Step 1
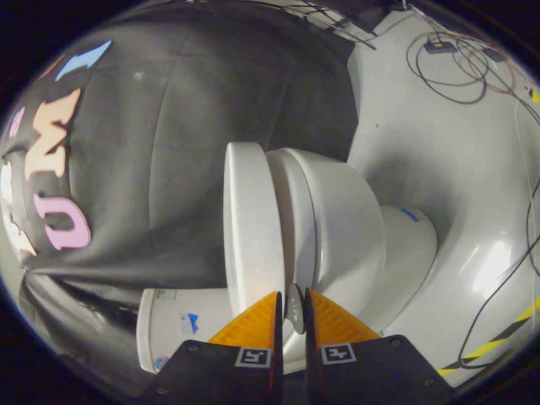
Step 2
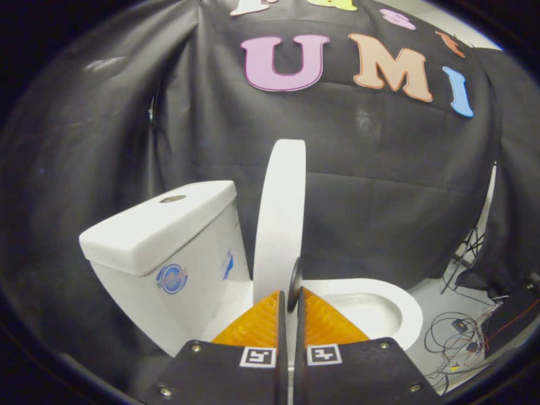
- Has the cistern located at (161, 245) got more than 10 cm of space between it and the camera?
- Yep.
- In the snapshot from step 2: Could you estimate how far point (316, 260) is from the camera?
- 81 cm.
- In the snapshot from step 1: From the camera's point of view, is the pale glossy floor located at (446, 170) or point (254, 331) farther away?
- The pale glossy floor located at (446, 170).
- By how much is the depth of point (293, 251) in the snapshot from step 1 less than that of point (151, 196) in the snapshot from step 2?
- 44 cm.
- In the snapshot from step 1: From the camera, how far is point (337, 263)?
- 17 cm.
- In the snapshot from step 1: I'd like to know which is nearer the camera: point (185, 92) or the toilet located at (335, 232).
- The toilet located at (335, 232).
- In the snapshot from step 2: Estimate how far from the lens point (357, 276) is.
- 80 cm.
